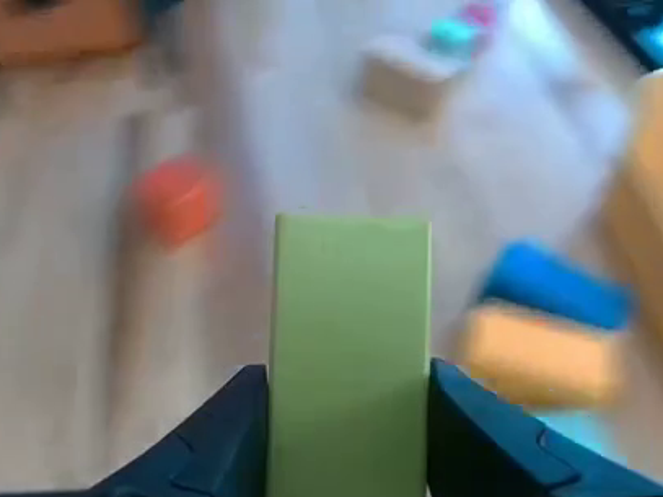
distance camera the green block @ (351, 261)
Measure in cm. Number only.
9.5
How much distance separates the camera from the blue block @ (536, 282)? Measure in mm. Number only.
246
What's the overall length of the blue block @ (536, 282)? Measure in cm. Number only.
6.5
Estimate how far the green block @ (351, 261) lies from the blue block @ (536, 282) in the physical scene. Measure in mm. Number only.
182
